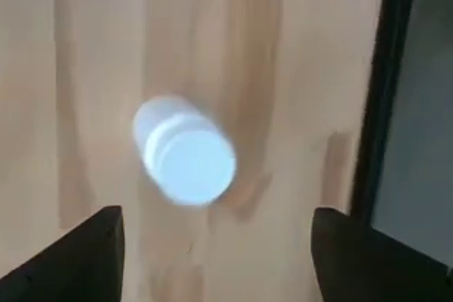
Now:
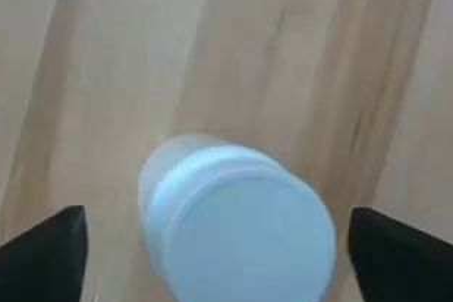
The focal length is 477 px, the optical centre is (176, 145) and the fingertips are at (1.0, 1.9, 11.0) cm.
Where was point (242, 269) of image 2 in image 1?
[190, 176]
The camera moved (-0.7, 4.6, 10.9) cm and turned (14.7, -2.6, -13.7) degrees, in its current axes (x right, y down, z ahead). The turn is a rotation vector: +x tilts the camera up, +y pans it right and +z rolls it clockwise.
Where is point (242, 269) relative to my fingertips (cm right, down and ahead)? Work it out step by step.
Match in image 1: (190, 176)
Lens distortion: small
With the camera's turn undone = (190, 176) rotated by (-14.7, 2.6, 13.7) degrees = (190, 308)
Disparity in x = 190 - 242 = -52 px
Pixels from centre = 190 - 176 = 14 px
Depth = (focal length · move right - pixels from centre · move ahead) / disparity = (477 · (-0.7) - 14 · 10.9) / (-52) = (-333.9 - 152.6) / (-52) = -486.5 / (-52) = 9.4 cm
Right of the camera = (x - centre x) · depth / focal length = (242 - 176) · 9.4 / 477 = 1.3 cm
Down from the camera = (y - centre y) · depth / focal length = (269 - 145) · 9.4 / 477 = 2.4 cm
From the fingertips = (right, down, depth) - fingertips = (1.3, 2.4, 9.4) - (1.0, 1.9, 11.0) = (0.3, 0.5, -1.6) cm
Between the fingers? yes
